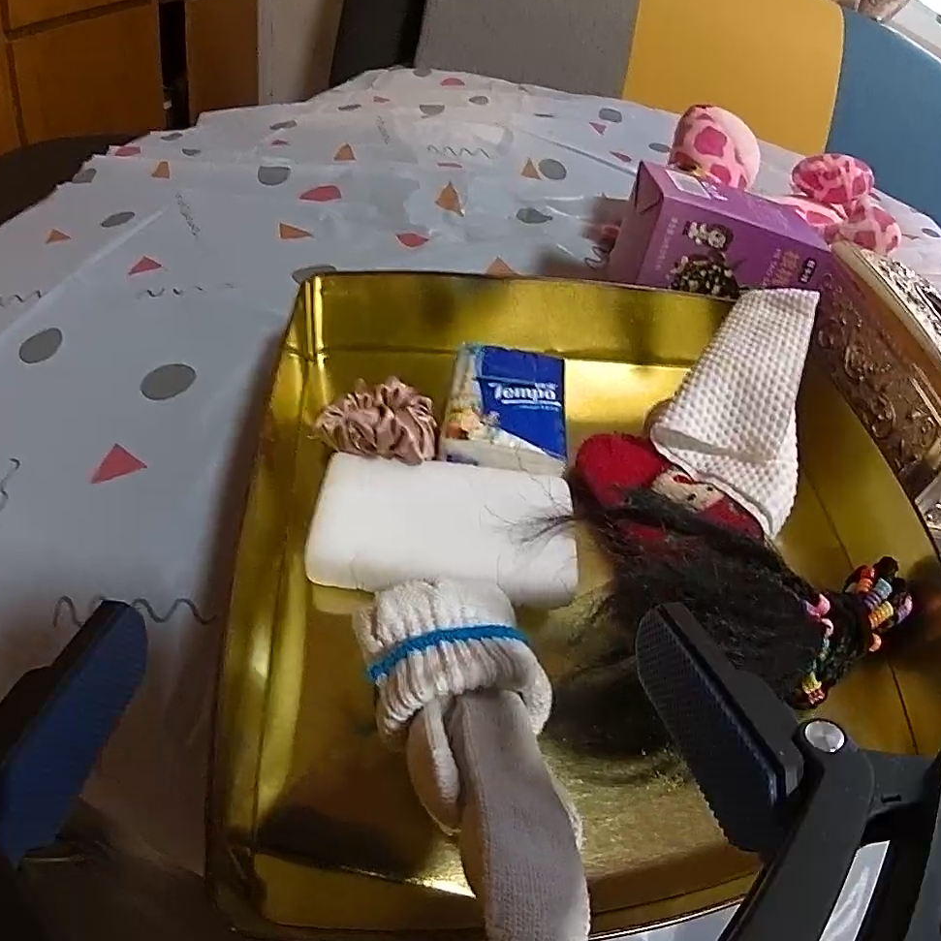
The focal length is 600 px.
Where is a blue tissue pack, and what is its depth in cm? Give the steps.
Pixel: (505, 417)
Edges: (447, 400), (565, 416)
Apparent size = √((565 − 447)² + (416 − 400)²) = 119 px
Actual size ≈ 5.2 cm
Distance from the camera = focal length × actual size / apparent size = 600 × 5.2 / 119 = 26.2 cm
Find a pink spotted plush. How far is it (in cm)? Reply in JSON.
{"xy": [715, 145], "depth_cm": 34.6}
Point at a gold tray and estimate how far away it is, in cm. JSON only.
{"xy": [323, 846], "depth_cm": 15.1}
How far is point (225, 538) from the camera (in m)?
0.234
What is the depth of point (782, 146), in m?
0.766
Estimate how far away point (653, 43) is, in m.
0.772
